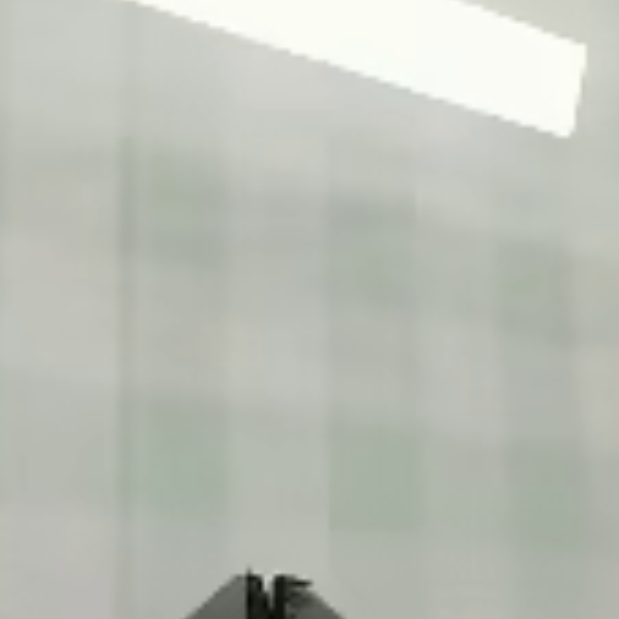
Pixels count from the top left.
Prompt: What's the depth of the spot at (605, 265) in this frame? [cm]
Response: 53.9cm

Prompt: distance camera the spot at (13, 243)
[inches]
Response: 15.7in

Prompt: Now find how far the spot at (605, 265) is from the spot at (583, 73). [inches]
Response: 3.3in

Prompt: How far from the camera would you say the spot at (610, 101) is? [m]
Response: 0.569m

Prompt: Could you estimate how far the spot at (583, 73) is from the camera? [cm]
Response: 56.4cm

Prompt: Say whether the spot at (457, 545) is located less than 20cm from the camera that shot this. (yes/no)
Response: no

